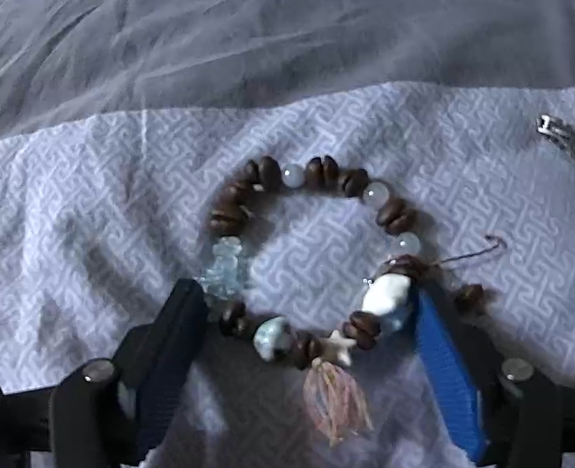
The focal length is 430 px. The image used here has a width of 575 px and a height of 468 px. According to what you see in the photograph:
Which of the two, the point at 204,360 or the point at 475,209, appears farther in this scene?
the point at 475,209

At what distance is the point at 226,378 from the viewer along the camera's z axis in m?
0.101

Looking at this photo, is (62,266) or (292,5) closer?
(62,266)

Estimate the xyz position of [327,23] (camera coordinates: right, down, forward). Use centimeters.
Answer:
(1.8, -9.4, 17.3)

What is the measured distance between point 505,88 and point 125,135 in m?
0.152

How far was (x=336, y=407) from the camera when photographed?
0.320ft

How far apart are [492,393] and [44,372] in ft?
0.358

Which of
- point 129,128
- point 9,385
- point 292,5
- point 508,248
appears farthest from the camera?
point 292,5

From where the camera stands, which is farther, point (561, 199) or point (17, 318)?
point (561, 199)

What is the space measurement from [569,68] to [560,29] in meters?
0.040

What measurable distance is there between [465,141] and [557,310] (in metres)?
0.067

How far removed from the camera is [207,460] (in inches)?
3.58

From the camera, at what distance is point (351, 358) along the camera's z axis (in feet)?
0.340

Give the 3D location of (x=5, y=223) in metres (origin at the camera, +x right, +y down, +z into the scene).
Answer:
(-0.097, 0.000, 0.123)

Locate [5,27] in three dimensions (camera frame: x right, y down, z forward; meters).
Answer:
(-0.166, -0.111, 0.185)

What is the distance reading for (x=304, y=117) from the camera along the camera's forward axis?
14.3cm

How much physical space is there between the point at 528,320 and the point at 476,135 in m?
0.071

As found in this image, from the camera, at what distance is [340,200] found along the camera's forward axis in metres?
0.127

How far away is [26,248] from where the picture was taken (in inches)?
4.68

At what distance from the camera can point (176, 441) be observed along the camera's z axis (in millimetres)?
93

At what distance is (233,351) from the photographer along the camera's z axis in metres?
0.104

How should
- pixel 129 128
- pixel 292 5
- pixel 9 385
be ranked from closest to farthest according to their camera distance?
pixel 9 385 < pixel 129 128 < pixel 292 5

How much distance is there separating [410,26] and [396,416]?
0.538ft
